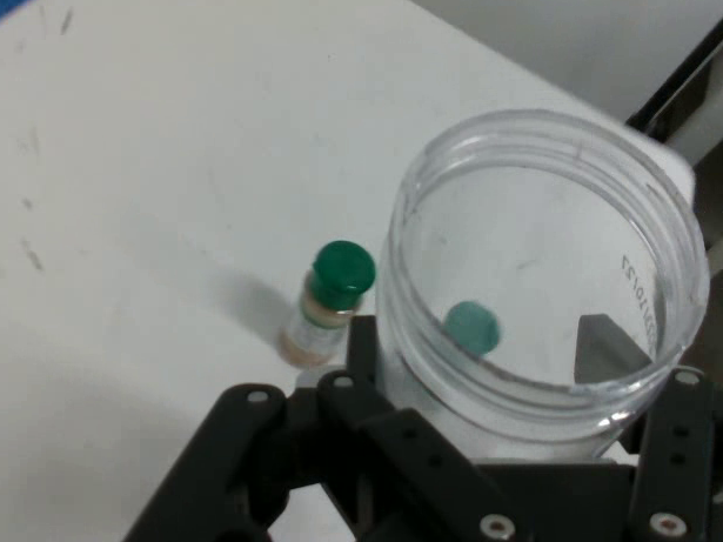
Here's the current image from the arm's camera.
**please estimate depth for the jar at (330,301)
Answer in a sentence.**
The jar at (330,301) lies at roughly 16.0 in from the camera.

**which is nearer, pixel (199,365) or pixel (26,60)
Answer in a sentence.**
In this photo, of pixel (199,365) and pixel (26,60), the one closer to the camera is pixel (199,365).

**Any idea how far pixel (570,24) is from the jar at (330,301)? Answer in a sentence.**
A string stretched from pixel (570,24) to the jar at (330,301) would measure 30.4 in.

